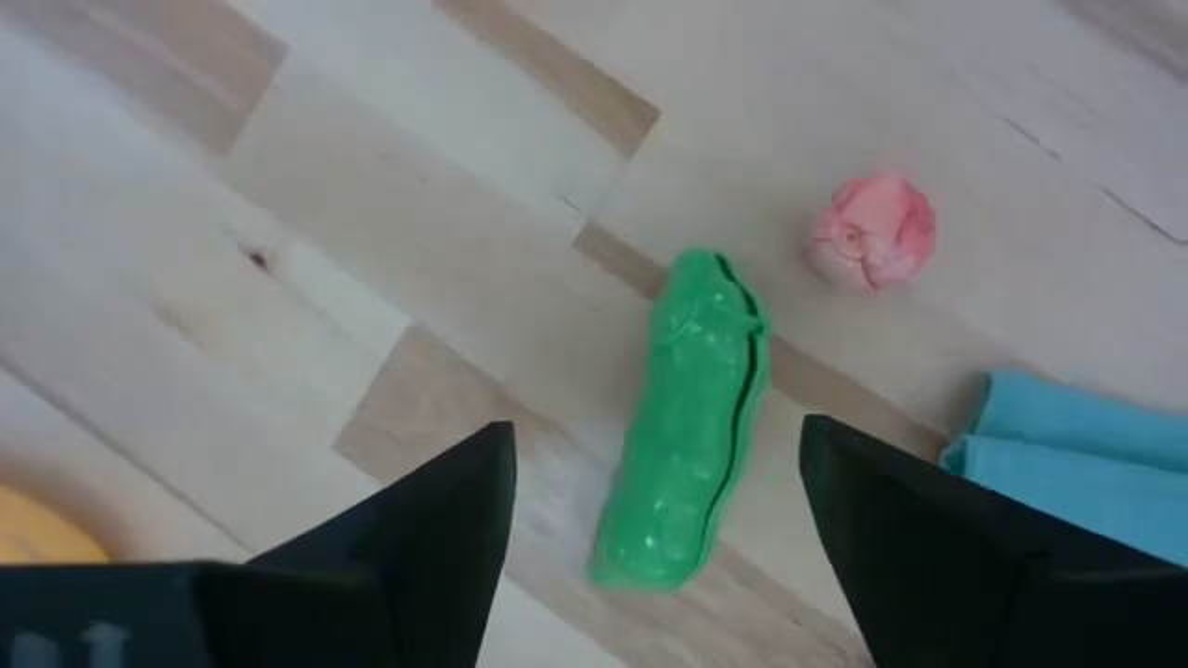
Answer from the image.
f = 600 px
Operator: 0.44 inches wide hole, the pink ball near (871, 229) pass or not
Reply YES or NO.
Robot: NO
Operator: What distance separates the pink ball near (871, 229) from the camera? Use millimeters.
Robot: Looks like 137 millimeters.
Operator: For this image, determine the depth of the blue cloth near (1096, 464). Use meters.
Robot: Roughly 0.141 meters.
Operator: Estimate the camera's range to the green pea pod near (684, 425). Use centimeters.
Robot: I'd estimate 14.1 centimeters.
